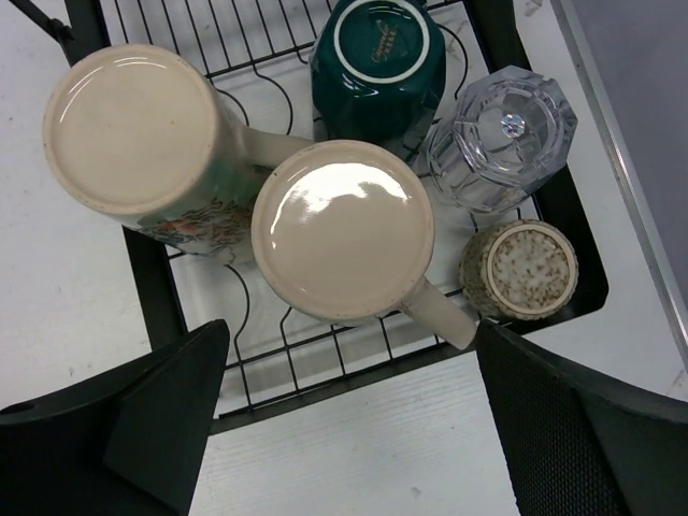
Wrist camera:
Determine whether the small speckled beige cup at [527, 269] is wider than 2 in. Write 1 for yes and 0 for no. 1
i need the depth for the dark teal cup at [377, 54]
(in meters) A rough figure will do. I'd estimate 0.21 m.
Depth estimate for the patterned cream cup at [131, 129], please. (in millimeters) The camera is 175 mm from the patterned cream cup at [131, 129].
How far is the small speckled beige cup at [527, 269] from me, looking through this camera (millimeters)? 271 mm or so.
